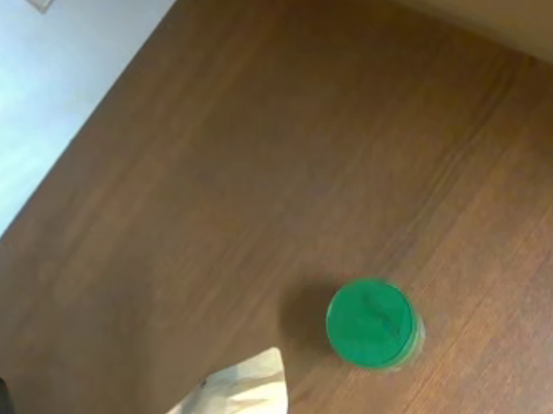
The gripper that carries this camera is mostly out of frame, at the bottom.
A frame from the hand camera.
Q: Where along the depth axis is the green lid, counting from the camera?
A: about 400 millimetres
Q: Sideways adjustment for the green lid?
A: 53 millimetres to the right
